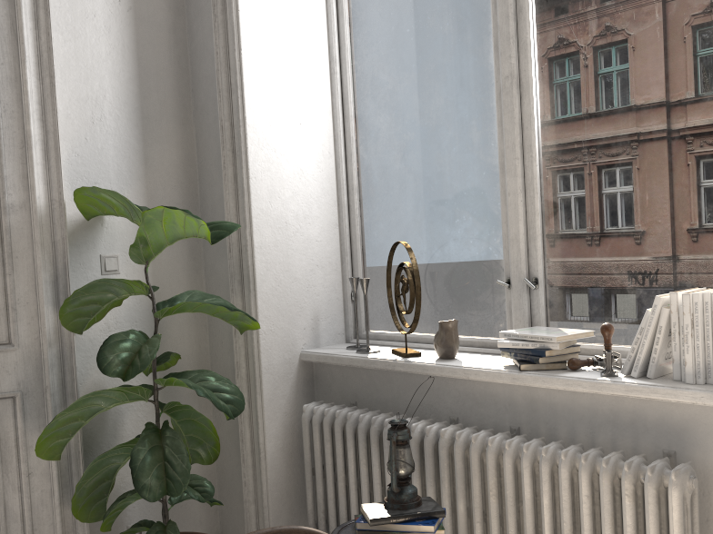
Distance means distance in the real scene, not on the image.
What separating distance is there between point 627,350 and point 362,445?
96 centimetres

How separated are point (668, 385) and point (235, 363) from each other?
1.66m

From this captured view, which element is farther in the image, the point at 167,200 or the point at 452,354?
the point at 167,200

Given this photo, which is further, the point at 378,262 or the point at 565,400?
the point at 378,262

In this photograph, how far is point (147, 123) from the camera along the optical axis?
10.6ft

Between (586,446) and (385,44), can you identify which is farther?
(385,44)

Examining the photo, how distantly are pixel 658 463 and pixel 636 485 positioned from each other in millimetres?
92

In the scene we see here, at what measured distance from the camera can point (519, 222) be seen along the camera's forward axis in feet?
9.17

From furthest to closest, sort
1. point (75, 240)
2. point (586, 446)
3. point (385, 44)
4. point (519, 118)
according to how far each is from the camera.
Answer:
point (385, 44), point (75, 240), point (519, 118), point (586, 446)

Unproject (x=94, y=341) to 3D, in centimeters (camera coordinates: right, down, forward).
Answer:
(-101, 29, 305)

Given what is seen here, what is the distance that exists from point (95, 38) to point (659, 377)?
2.34 meters

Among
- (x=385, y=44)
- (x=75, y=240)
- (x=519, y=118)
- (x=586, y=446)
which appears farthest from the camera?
(x=385, y=44)

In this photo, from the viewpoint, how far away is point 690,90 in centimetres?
240

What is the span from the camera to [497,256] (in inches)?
115

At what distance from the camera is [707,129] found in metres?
2.37

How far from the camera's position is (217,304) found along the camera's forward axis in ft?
9.18

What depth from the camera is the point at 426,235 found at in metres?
3.17

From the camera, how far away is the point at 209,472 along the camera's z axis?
3.40 meters

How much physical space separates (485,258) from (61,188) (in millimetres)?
1578

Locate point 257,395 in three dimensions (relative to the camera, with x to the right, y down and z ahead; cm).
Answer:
(-39, 51, 316)

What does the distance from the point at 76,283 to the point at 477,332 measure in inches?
59.9

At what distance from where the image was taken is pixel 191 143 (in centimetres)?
337

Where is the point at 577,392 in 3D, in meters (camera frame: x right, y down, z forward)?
(0.66, 0.38, 2.46)
